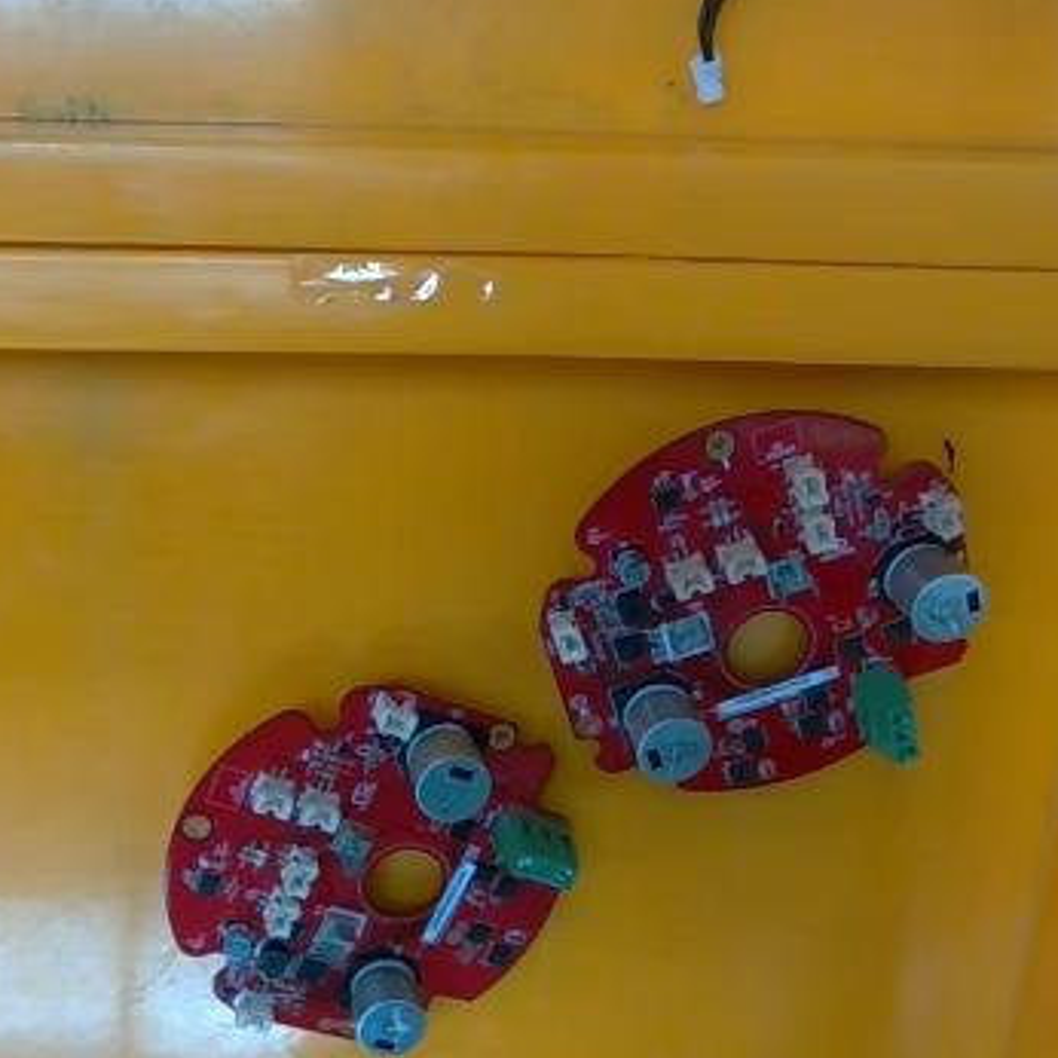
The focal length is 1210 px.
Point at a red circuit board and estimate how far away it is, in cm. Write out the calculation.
Position in the image: (811, 518)
Endpoints: (551, 664), (960, 538)
Span in pixels = sqrt((960 - 551)^2 + (664 - 538)^2) = 428 px
Real span: about 8.8 cm
Depth = focal length * real span / span in pixels = 1210 * 8.8 / 428 = 24.9 cm
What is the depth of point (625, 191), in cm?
17.9
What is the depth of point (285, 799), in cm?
26.4
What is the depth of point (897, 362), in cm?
18.7
